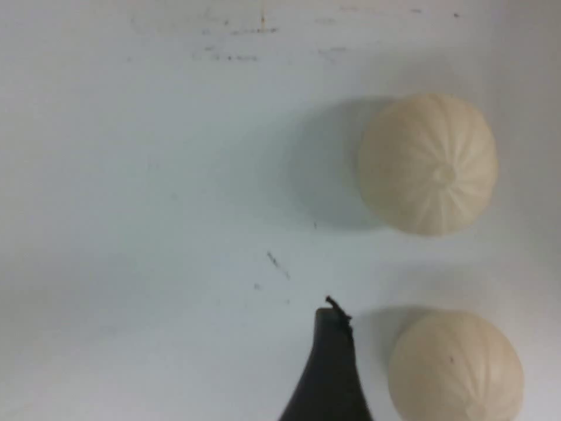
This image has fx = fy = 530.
- What distance separates the point at (293, 178) from the camera? Answer in millimeters.
- That's 216 millimetres.
- How far from the point at (246, 206) is the point at (293, 178)? Answer in millimeters.
- My estimate is 22 millimetres.
- Estimate the camera's range to the point at (471, 254). Answer in millimeters.
- Its depth is about 224 millimetres.
- Tell me the distance from the viewpoint to the point at (355, 337). Answer in millimeters.
- Around 227 millimetres.
- How far does the point at (355, 337) sit from the point at (88, 48)? Answer in millimeters.
- I'd say 160 millimetres.
- What's the depth to the point at (372, 275)? Answer in millimeters.
- The point at (372, 275) sits about 224 millimetres away.
